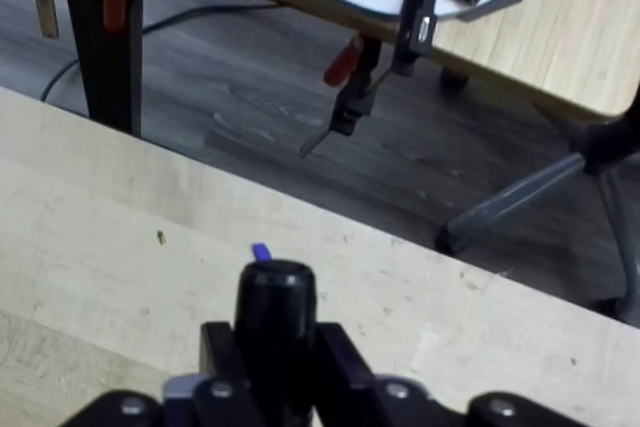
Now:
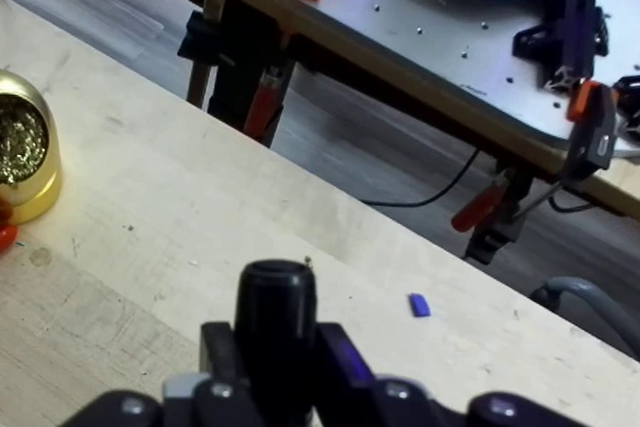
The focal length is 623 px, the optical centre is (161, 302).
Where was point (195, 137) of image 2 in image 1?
[33, 131]
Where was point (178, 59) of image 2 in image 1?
out of view
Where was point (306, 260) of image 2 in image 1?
[159, 235]
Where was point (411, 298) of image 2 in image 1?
[254, 247]
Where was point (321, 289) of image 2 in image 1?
[176, 259]
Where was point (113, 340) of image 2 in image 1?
[8, 354]
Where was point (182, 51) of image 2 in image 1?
out of view
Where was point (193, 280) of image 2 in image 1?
[63, 280]
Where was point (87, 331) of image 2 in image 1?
out of view
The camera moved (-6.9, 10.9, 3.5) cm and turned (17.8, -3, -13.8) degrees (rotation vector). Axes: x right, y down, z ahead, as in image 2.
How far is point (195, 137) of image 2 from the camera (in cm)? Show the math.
Match in image 1: (33, 131)
Lens distortion: small
Without the rotation = (33, 131) rotated by (-17.8, 3, 13.8) degrees = (91, 307)
Parallax in y = 307 - 137 = 170 px
Pixels from centre = 307 - 302 = 5 px
Depth = (focal length * move down - pixels from centre * move ahead) / parallax = (623 * 10.9 - 5 * 3.5) / 170 = (6790.7 - 17.5) / 170 = 6773.2 / 170 = 39.8 cm
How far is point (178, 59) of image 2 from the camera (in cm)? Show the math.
Match in image 1: out of view, so can't triangulate
Depth: about 160.5 cm
